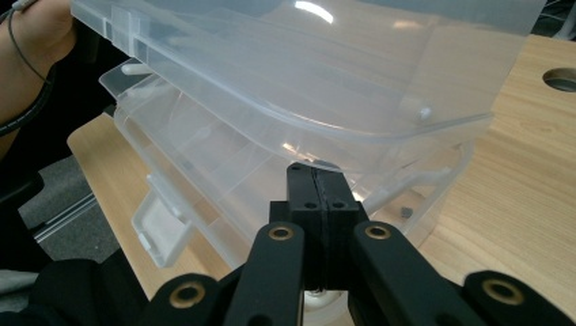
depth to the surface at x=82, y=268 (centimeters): 37
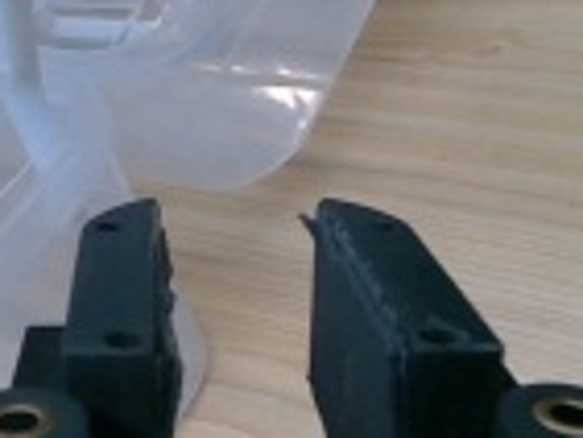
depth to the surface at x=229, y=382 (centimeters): 28
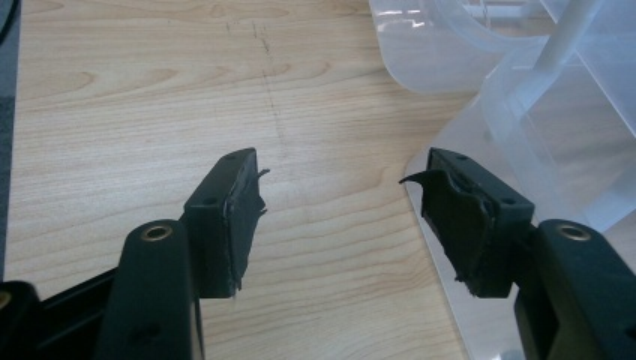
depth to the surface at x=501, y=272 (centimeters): 8
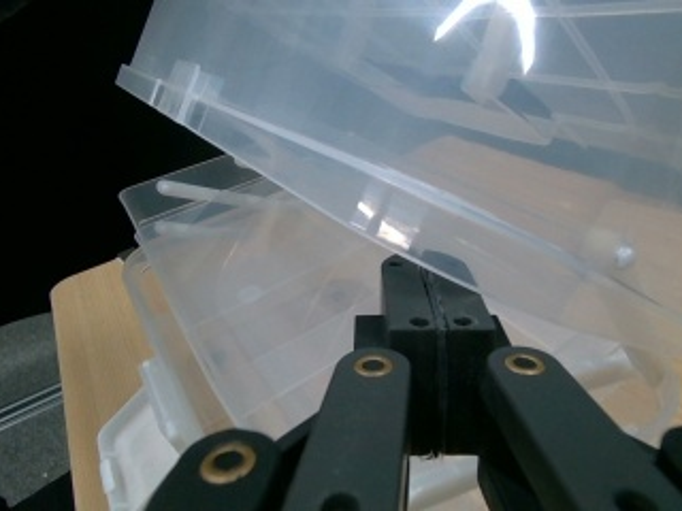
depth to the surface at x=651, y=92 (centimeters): 11
